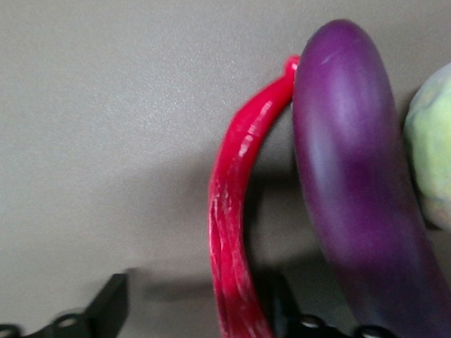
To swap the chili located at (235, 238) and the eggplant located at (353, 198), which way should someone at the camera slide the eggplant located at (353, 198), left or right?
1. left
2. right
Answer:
1.
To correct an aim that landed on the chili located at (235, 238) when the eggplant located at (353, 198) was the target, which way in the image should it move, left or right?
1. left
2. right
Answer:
2.
